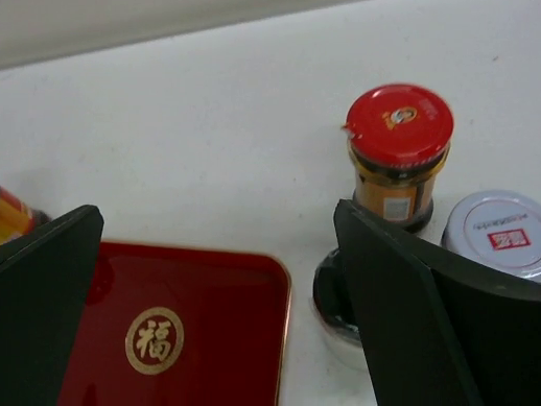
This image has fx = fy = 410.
For alignment with the red tray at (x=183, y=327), the direction of travel is left.
Along the camera's viewing axis, the red tray is 36.0 centimeters out.
